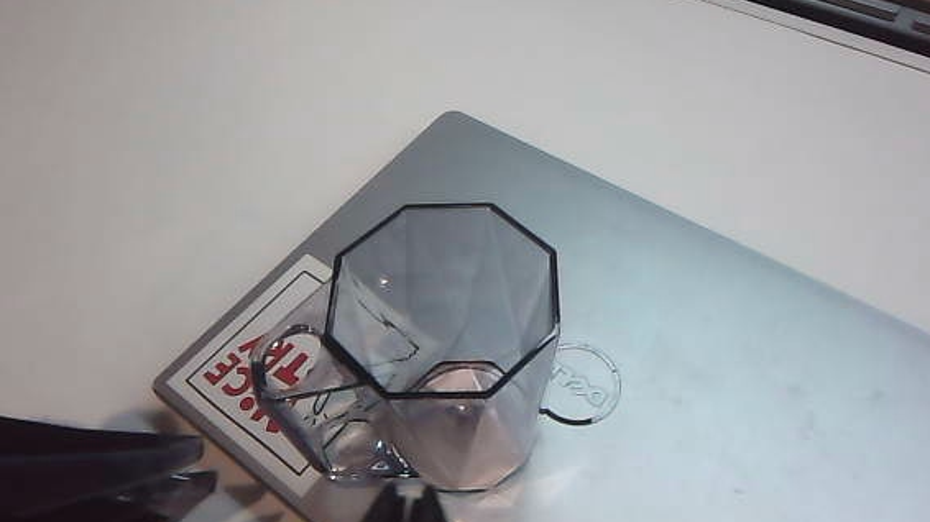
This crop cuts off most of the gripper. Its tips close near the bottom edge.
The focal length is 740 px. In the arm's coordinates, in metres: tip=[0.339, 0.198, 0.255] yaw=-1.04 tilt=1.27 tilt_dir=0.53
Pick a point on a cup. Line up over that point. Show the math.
Cup: pixel (469, 348)
Going straight down, the gripper lands: below the image
Offset right in the image ≈ -0.004 m
Offset up in the image ≈ 0.153 m
Image right, in the arm's axes = (cos(yaw), sin(yaw)) = (cos(-1.04), sin(-1.04)) = (0.506, -0.862)
Image up, in the arm's axes = (-sin(yaw), cos(yaw)) = (0.862, 0.506)
Move = offset right × image right + offset up × image up = -0.004 × (0.506, -0.862) + 0.153 × (0.862, 0.506) = (0.130, 0.081) m
New position = tip + move = (0.339, 0.198) + (0.130, 0.081) = (0.469, 0.279) m
Length of the move = √(0.130² + 0.081²) = 0.153 m
Lined up before moving (within 0.02 m)? 0.153 ≥ 0.02, so no
